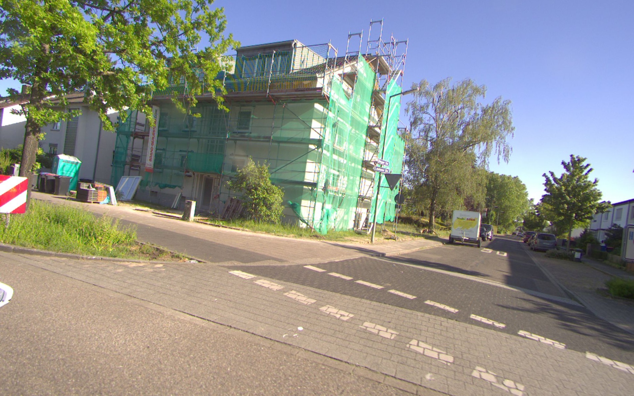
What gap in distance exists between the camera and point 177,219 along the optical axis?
13.4 m

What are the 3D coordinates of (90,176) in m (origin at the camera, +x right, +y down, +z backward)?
(-18.76, -2.42, -26.83)

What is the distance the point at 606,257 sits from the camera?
23.7m

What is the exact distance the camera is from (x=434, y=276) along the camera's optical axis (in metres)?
8.40

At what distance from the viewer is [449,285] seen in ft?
23.9

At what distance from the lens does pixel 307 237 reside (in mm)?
13315

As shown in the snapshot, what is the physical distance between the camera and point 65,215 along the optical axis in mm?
7879

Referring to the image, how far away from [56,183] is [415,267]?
754 inches

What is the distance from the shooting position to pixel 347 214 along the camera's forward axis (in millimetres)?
18089

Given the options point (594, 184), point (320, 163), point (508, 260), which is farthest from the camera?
point (594, 184)

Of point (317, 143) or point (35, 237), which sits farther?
point (317, 143)

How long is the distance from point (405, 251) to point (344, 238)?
9.38 ft

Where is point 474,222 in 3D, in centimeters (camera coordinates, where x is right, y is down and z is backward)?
(1110, 109, -2319)

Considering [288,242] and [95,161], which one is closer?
[288,242]

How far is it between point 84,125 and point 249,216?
2200 cm

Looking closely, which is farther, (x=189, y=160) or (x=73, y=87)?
(x=189, y=160)

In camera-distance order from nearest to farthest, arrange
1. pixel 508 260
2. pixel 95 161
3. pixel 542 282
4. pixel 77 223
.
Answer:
pixel 77 223
pixel 542 282
pixel 508 260
pixel 95 161

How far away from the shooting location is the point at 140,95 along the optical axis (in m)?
9.22

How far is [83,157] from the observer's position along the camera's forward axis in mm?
27503

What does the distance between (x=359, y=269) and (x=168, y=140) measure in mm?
18821

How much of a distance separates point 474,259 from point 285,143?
34.8 feet

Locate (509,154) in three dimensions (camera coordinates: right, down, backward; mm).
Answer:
(18984, -5031, -32457)

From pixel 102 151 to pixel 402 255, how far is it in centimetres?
2579
